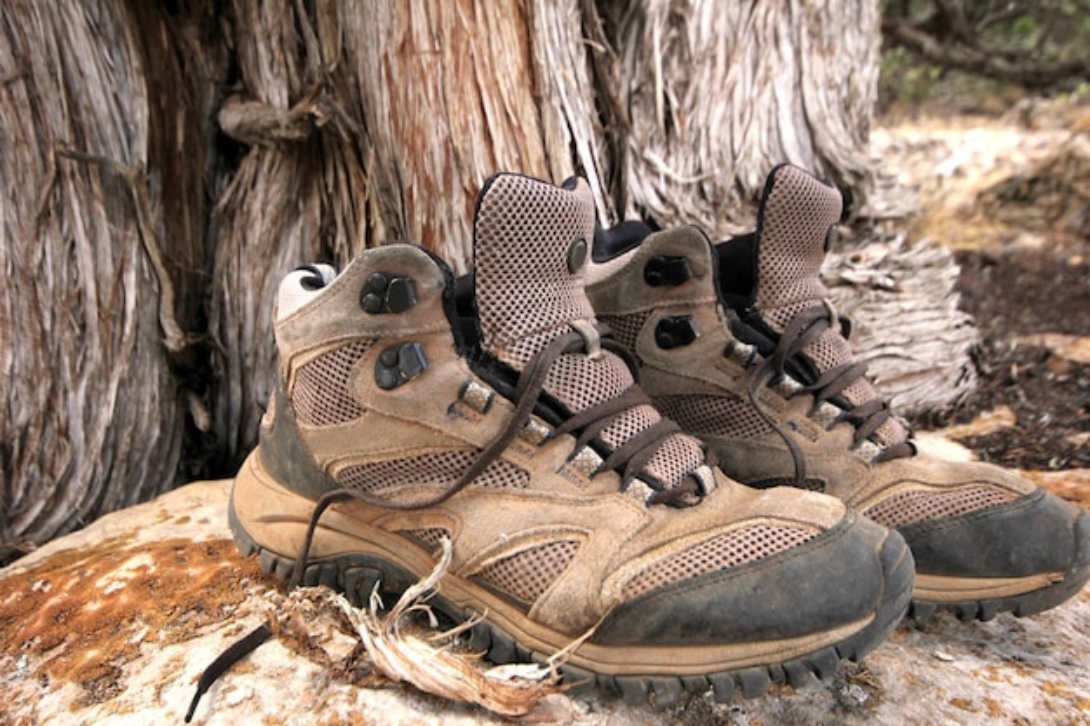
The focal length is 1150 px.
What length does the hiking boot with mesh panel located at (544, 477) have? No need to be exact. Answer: around 0.29 metres
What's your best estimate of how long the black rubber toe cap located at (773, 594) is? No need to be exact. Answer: around 0.13 metres
